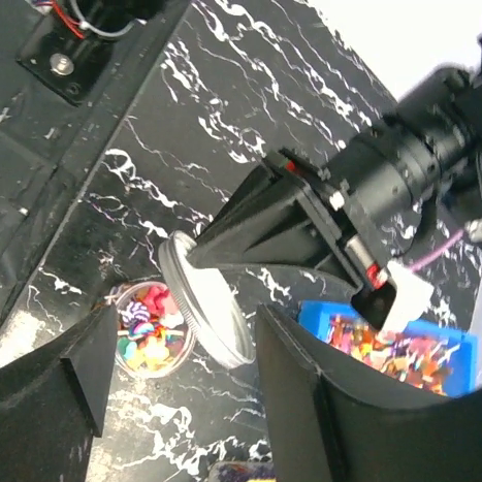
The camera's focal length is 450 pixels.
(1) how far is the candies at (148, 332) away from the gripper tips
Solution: ~26.7 cm
